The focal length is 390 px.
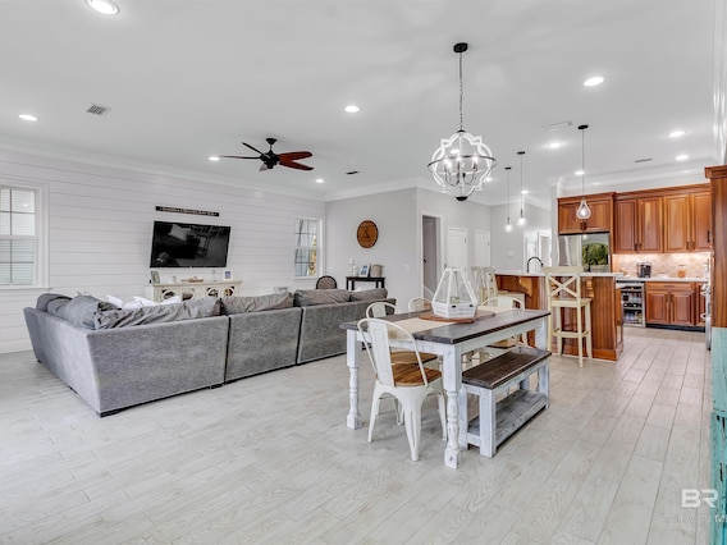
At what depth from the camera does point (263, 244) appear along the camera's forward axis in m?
7.96

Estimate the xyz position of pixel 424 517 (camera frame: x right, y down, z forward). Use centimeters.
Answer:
(29, 116, 188)

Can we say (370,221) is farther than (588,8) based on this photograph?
Yes

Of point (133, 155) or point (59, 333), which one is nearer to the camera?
point (59, 333)

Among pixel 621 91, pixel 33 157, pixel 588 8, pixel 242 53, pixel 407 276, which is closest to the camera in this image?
pixel 588 8

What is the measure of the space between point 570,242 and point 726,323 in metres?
4.50

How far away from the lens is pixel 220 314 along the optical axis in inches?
148

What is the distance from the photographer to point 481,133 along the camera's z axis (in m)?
5.04

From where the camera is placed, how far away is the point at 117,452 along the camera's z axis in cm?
251

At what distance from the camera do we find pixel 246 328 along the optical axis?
3.87 metres

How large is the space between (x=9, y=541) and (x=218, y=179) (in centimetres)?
630

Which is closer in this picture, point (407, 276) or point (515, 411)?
point (515, 411)

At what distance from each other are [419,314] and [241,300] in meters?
1.81

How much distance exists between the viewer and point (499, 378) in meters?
2.57

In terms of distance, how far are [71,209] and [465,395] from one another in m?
5.97

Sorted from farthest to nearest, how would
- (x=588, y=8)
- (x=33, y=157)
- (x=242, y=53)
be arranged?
(x=33, y=157) → (x=242, y=53) → (x=588, y=8)

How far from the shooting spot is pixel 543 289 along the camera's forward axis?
5397 millimetres

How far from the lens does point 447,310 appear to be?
301cm

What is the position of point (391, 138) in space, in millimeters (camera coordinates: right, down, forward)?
(362, -1771, 5233)

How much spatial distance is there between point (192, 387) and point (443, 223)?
610 centimetres

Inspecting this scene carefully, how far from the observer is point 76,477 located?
222cm

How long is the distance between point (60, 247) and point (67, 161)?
1.23m

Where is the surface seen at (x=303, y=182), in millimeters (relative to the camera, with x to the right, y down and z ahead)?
(-1181, -1784, 7790)
